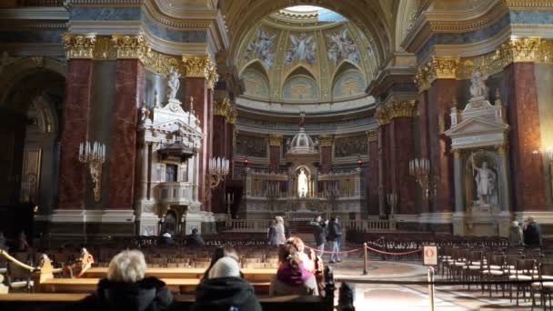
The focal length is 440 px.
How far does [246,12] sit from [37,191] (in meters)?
16.8

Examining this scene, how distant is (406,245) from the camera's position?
50.1ft

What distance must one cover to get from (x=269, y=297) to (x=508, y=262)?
6747 millimetres

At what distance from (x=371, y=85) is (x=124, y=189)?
63.4 ft

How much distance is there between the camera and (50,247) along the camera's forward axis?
1107 cm

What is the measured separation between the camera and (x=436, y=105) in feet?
61.1

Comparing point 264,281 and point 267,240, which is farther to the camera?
point 267,240

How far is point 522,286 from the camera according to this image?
26.9 feet

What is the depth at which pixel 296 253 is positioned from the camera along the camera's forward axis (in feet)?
15.9

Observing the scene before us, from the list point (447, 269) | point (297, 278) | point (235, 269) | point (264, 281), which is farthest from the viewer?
point (447, 269)

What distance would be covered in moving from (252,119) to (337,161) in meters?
8.23

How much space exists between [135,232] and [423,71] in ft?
45.8

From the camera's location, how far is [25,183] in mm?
22875

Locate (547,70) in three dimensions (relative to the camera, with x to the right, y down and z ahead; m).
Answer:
(9.71, -3.05, 15.82)

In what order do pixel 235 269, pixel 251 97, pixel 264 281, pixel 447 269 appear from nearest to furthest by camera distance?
pixel 235 269 < pixel 264 281 < pixel 447 269 < pixel 251 97

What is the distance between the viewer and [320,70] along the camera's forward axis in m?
40.1

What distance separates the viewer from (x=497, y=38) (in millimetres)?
17000

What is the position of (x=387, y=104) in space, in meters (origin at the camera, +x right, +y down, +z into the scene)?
(6.83, -3.15, 27.02)

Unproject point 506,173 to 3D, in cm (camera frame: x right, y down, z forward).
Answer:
(851, 66, 1634)

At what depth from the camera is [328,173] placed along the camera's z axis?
37.3 m

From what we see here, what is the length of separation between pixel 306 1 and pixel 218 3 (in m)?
8.44

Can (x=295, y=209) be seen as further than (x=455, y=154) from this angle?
Yes
